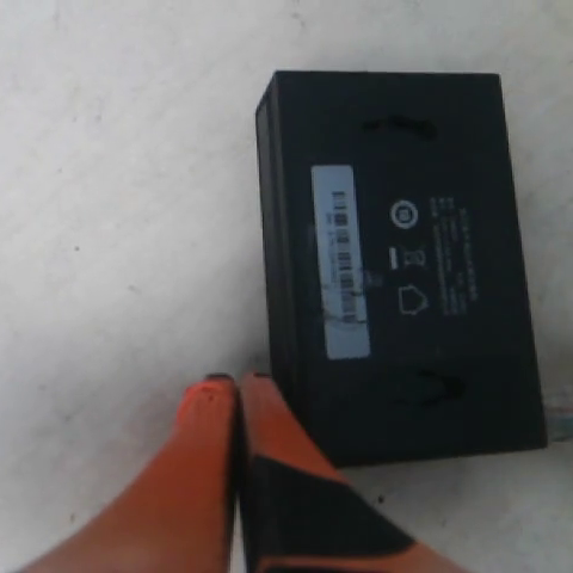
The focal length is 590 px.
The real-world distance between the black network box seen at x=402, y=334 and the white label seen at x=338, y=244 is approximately 2 cm.
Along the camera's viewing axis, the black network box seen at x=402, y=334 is 12 cm out.
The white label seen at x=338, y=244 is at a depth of 12 cm.
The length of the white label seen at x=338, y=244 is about 4 cm.
